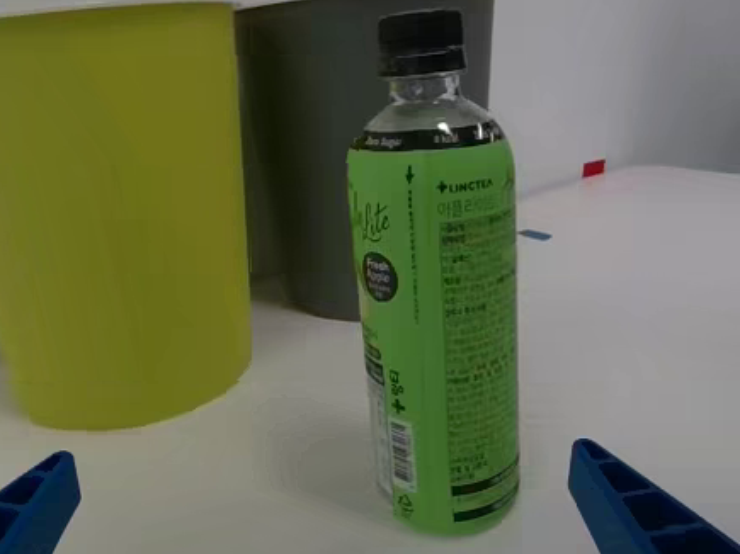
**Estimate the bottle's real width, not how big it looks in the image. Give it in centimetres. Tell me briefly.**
Looks like 5.8 cm.

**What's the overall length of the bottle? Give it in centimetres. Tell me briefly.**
About 20.1 cm, I think.

